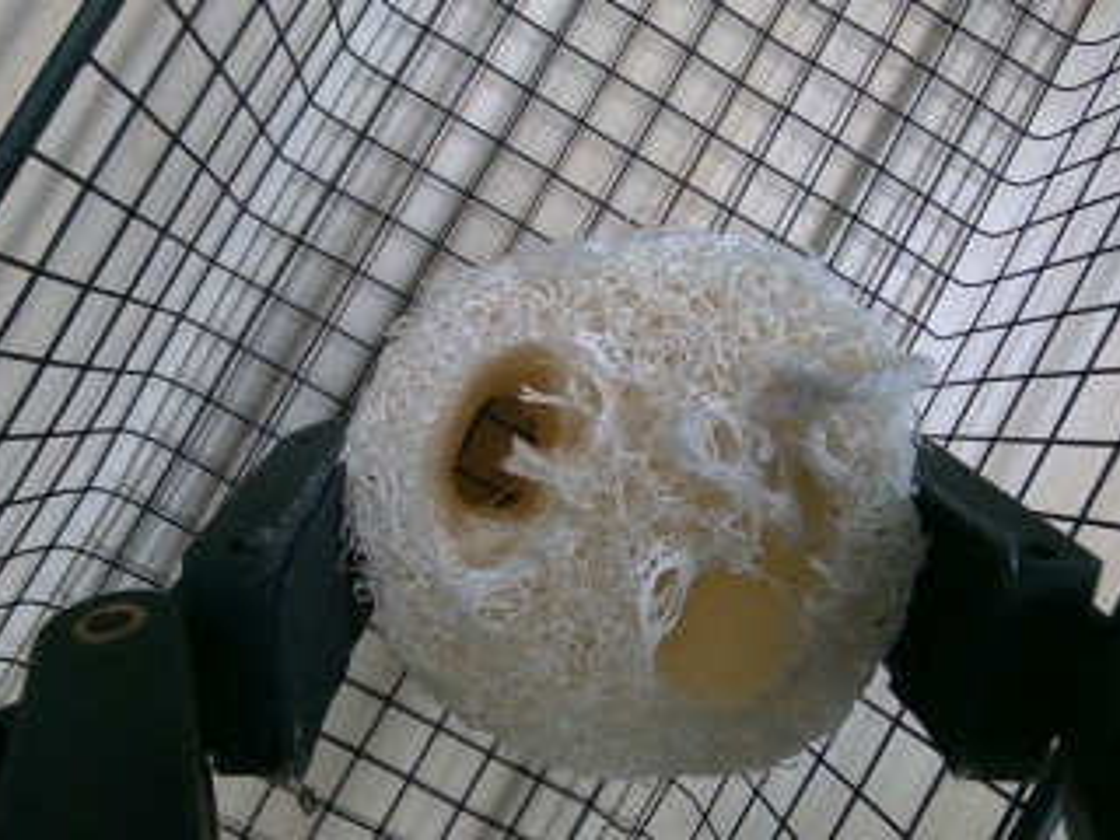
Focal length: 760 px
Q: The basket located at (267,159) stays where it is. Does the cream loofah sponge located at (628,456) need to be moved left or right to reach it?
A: left
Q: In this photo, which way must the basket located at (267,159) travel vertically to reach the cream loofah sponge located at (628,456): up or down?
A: down
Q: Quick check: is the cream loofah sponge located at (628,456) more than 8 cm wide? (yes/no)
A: no
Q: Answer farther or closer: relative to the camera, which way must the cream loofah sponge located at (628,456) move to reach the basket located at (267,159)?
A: farther
